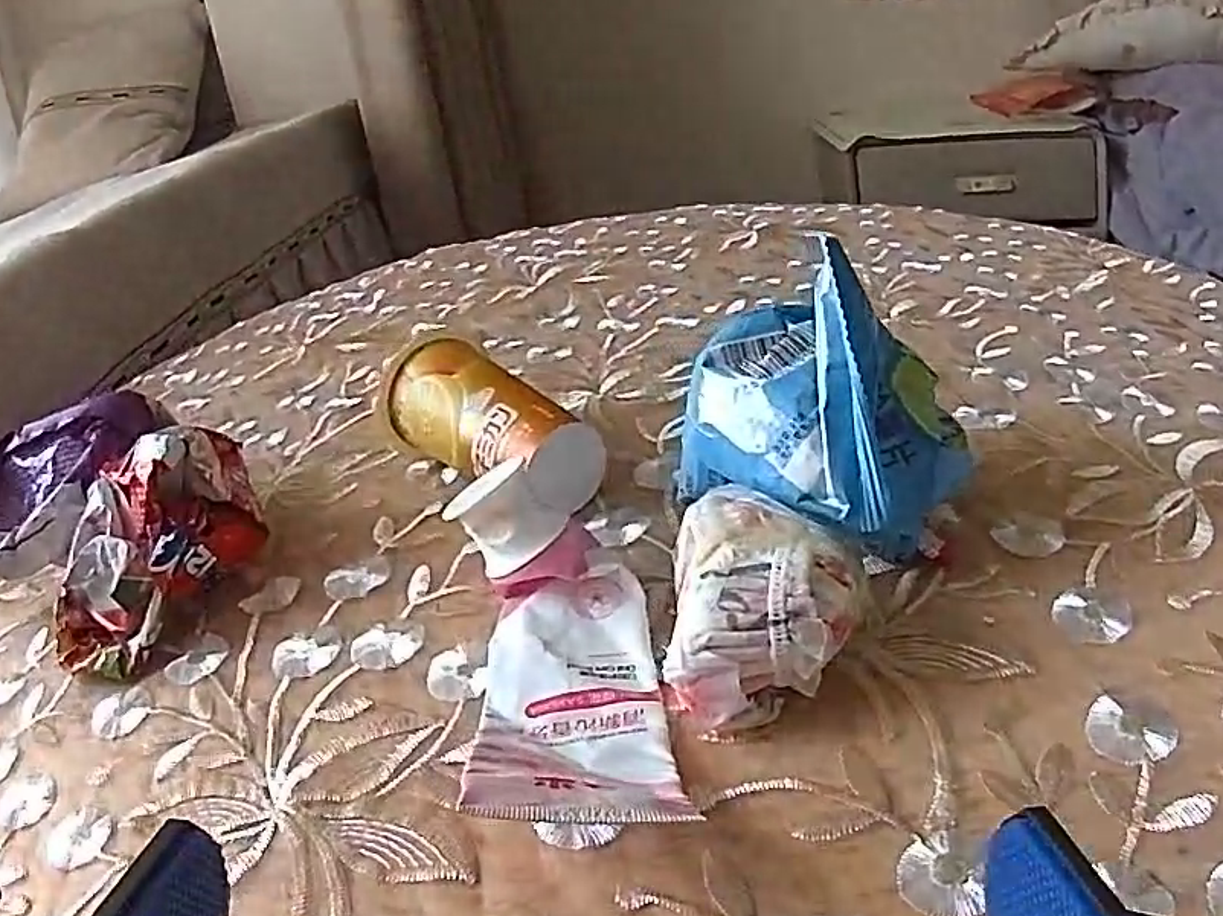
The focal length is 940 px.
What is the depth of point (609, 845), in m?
0.210
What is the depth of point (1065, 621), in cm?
24.0
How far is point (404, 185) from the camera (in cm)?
122.4
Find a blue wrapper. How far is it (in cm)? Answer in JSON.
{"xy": [805, 406], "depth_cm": 25.6}
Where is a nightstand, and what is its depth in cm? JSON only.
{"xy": [967, 157], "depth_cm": 137.7}
